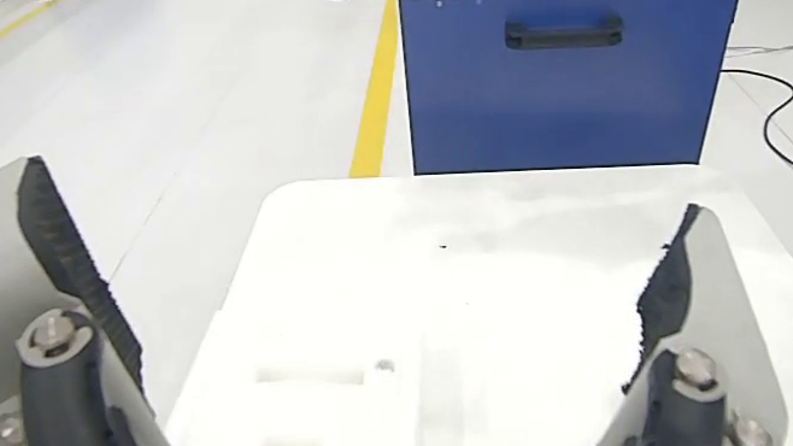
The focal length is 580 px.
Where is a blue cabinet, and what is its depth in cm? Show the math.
Position in the image: (570, 71)
Opposite edges: (404, 51), (728, 38)
Size in the image = √((728 − 404)² + (51 − 38)²) = 324 px
Physical size ≈ 40.1 cm
Depth = focal length × physical size / size in the image = 580 × 40.1 / 324 = 71.8 cm
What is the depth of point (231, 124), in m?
2.246
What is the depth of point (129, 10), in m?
3.611
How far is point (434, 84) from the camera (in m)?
0.782
